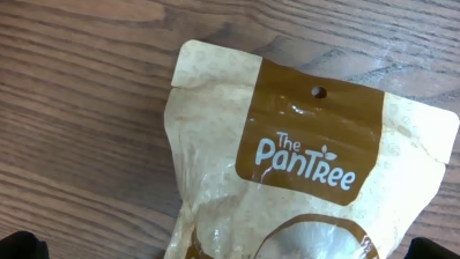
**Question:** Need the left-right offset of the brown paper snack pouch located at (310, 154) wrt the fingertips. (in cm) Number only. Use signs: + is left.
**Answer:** -4.4

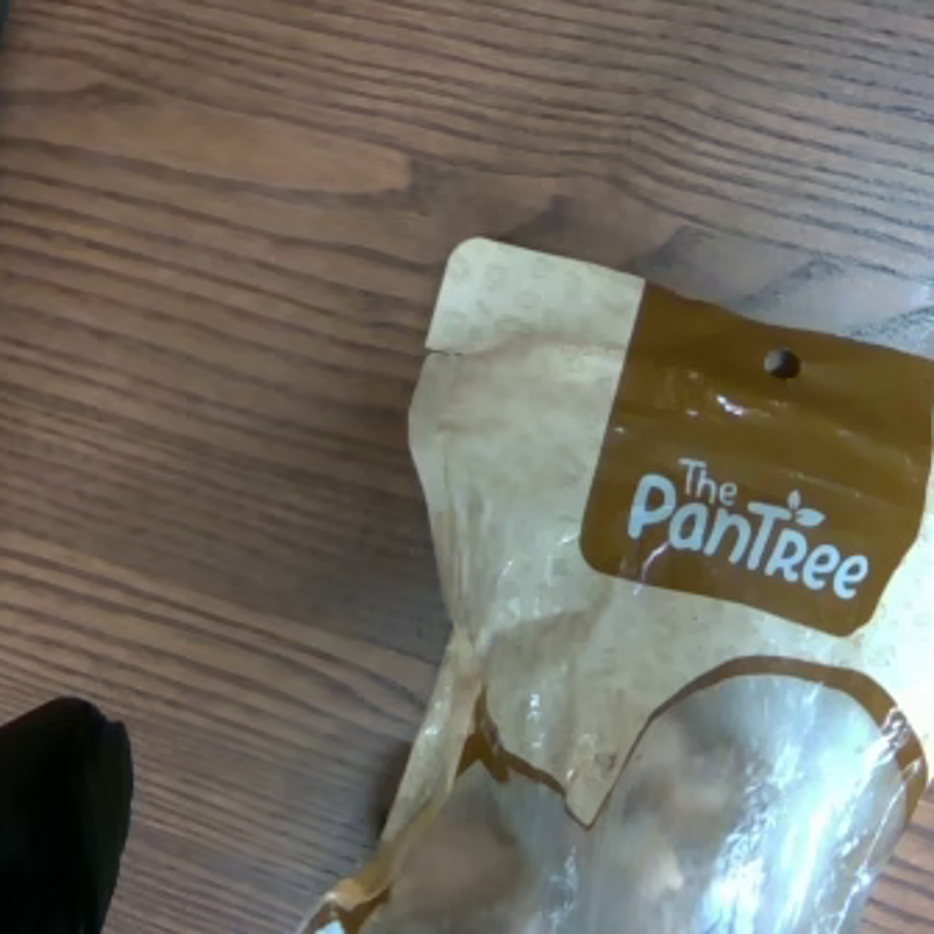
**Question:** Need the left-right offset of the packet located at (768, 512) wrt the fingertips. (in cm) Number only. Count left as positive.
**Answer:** -4.6

